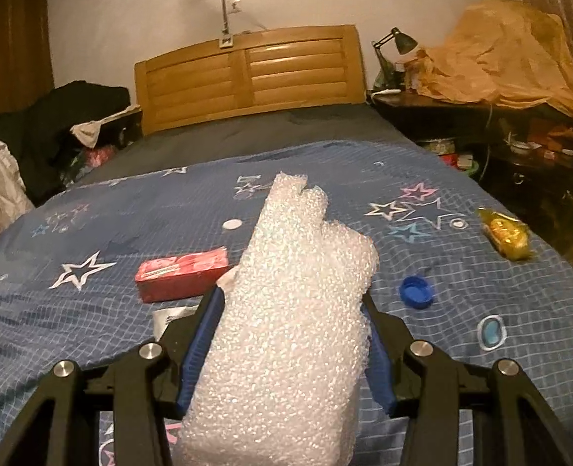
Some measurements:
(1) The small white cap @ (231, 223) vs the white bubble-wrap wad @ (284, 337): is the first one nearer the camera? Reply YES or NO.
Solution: NO
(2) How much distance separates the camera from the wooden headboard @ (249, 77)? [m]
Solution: Approximately 1.685 m.
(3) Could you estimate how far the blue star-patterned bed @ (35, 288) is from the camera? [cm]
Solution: The camera is 41.9 cm from the blue star-patterned bed @ (35, 288).
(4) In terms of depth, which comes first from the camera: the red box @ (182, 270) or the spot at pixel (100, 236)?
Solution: The red box @ (182, 270) is nearer.
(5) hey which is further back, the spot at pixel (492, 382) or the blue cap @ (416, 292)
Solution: The blue cap @ (416, 292), by depth.
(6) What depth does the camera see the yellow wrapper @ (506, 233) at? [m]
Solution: Roughly 0.340 m from the viewpoint.
